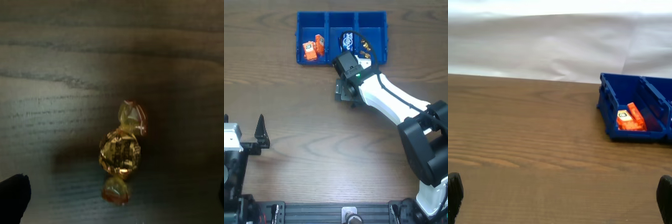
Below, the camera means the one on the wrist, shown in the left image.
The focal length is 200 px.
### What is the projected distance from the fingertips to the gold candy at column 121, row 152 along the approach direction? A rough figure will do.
1 cm

